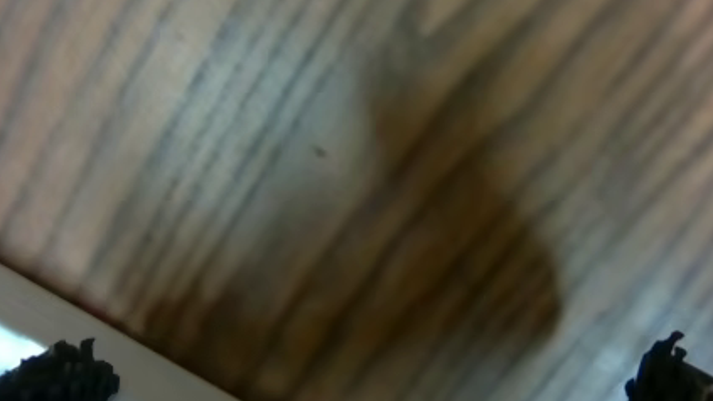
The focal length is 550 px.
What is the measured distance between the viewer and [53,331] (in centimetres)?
11.1

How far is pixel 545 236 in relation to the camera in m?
0.115

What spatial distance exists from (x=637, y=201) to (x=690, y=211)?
1.1 cm

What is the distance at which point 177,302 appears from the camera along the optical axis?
121 millimetres

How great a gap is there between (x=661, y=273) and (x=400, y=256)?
5.6 cm

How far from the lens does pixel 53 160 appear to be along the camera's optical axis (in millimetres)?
119

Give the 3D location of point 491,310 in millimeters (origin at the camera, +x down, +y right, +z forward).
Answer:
(24, 29, 118)

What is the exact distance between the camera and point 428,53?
0.363 ft

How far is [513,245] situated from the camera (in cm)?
11.6

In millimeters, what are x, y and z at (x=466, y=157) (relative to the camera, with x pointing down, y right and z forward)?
(-9, 23, 113)

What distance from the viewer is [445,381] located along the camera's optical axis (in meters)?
0.121

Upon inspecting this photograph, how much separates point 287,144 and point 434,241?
37 millimetres

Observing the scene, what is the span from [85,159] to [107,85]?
1.7 cm

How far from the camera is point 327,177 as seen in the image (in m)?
0.116

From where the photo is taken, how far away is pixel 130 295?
0.400ft

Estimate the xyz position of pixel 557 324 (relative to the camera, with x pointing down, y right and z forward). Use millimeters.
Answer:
(27, 43, 118)

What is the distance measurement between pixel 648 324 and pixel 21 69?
0.145 m

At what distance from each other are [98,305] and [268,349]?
0.127 ft
